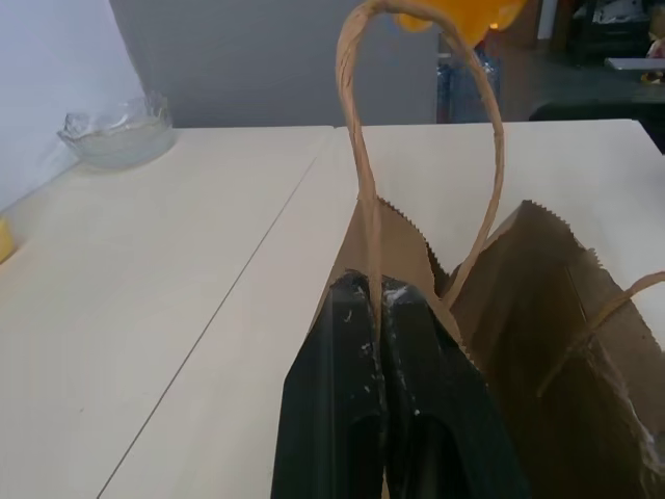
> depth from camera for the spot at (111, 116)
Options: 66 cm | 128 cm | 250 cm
66 cm
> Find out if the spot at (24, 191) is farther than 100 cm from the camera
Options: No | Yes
No
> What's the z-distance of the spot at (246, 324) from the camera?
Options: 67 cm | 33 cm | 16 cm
33 cm
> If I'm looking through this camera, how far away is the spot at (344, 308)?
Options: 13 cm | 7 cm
7 cm
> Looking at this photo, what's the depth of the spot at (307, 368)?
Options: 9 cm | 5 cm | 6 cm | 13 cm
6 cm
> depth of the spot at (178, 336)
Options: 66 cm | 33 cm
33 cm
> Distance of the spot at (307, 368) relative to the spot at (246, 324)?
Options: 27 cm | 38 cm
27 cm
